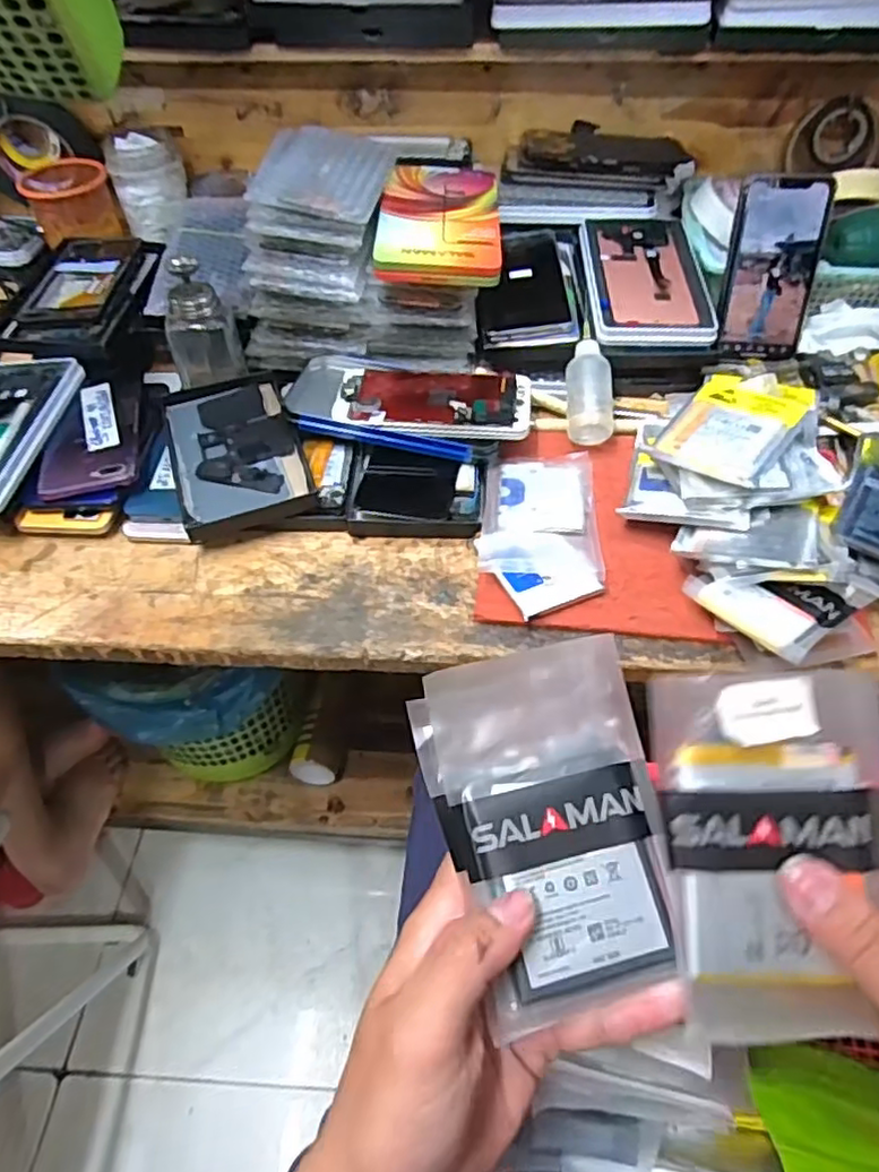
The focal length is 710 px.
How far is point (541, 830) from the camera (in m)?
0.272
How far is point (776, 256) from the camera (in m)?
0.616
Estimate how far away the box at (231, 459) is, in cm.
57.0
